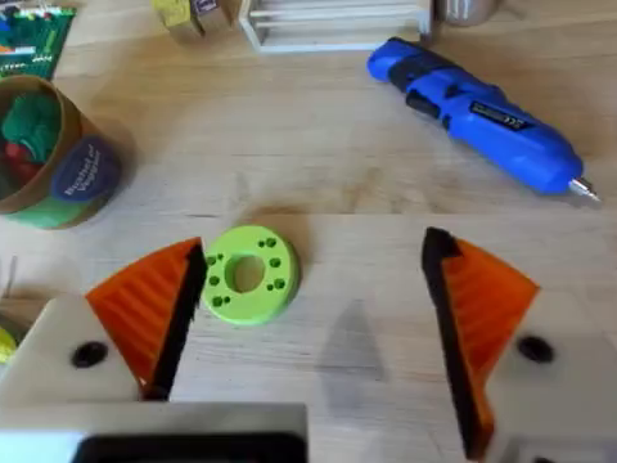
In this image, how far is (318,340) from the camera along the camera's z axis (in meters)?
0.405

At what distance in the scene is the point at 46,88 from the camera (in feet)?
1.447

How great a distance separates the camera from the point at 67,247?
500mm

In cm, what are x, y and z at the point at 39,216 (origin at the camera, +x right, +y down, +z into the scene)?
(-26.1, -1.4, 45.0)

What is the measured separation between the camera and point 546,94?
0.431m

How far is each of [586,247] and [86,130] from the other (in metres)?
0.457

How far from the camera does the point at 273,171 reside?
47.0cm

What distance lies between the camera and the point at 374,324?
39.9 cm

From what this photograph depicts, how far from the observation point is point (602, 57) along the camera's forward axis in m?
0.431

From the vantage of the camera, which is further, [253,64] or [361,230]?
[253,64]

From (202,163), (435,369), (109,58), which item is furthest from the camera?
(109,58)

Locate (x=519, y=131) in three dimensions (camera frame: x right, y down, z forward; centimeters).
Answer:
(16.8, -7.9, 37.8)

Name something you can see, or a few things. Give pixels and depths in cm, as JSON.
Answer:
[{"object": "bucket", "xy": [23, 153], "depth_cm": 46.8}, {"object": "blue screwdriver", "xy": [480, 116], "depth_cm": 39.2}]

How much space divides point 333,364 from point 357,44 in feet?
1.055

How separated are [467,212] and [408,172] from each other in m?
0.064

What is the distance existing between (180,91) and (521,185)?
0.373 m

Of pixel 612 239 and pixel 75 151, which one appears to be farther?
pixel 75 151

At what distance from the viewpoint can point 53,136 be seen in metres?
0.435
